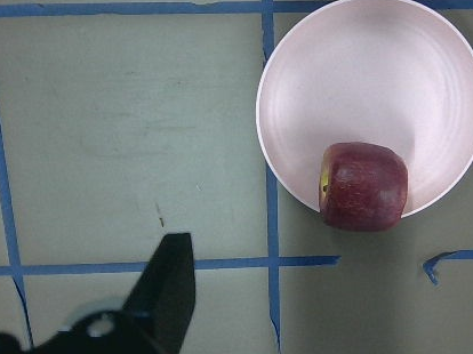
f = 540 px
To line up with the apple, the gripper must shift right.
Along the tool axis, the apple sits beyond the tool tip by 24.4 centimetres.
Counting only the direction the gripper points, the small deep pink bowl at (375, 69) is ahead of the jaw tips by 32.4 centimetres.
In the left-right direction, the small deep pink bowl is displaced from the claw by 3.5 centimetres right.
